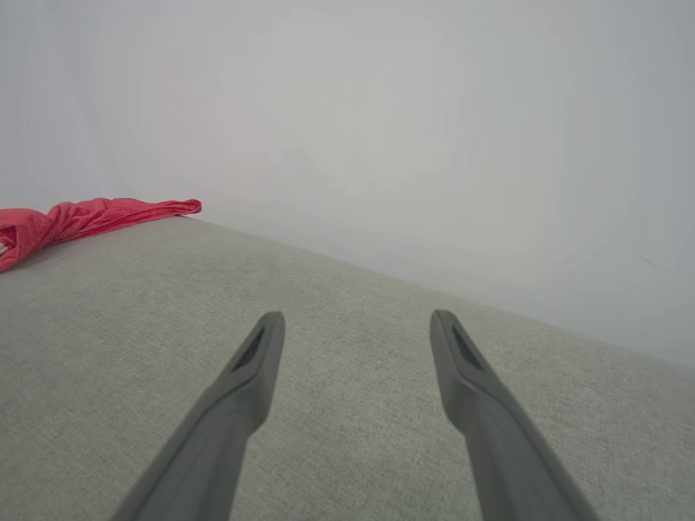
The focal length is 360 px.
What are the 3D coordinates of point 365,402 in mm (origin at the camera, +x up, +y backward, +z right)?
(-89, -226, 11)

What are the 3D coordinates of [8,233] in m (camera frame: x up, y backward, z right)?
(0.029, -0.380, -0.368)

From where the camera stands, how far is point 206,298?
12.62 inches

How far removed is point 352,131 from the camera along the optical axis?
47.4 cm

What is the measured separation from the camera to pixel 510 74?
0.363 meters

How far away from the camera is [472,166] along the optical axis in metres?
0.421

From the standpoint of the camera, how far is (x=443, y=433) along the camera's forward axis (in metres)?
0.209

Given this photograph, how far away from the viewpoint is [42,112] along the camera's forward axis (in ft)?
2.541

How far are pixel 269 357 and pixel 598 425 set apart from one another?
0.752 ft

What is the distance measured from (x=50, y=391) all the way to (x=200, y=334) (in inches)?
3.83

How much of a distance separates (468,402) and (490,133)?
0.384m

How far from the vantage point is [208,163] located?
0.631 m

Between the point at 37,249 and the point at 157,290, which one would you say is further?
the point at 37,249

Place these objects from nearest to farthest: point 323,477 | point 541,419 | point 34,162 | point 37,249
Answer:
point 323,477 < point 541,419 < point 37,249 < point 34,162

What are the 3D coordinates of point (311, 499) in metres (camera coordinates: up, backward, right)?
(-0.118, -0.176, -0.018)

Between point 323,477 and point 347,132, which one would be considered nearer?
point 323,477

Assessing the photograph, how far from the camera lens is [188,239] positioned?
0.439m

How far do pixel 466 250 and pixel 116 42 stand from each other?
69.8 centimetres

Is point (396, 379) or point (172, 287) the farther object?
point (172, 287)

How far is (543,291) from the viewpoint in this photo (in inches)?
17.37

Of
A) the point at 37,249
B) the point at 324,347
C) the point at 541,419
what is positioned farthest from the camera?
the point at 37,249

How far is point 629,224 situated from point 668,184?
0.163 ft

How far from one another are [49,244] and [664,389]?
0.621 metres
